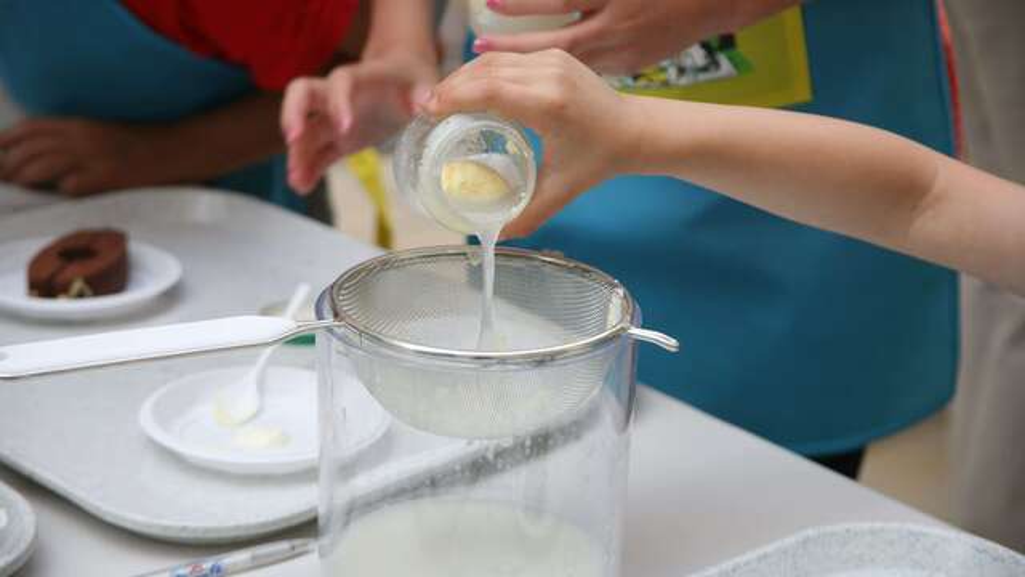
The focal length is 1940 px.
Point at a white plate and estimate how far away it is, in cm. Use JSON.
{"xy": [277, 412], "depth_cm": 132.2}
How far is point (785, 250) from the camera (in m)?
1.575
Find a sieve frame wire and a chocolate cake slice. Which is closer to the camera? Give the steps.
Sieve frame wire: at (479, 355), depth ≈ 104.5 cm
Chocolate cake slice: at (80, 265), depth ≈ 152.1 cm
Depths: 104.5 < 152.1
Closer: sieve frame wire
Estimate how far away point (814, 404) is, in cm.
163.1
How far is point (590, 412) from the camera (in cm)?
112.0
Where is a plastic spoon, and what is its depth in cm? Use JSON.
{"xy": [252, 382], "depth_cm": 134.9}
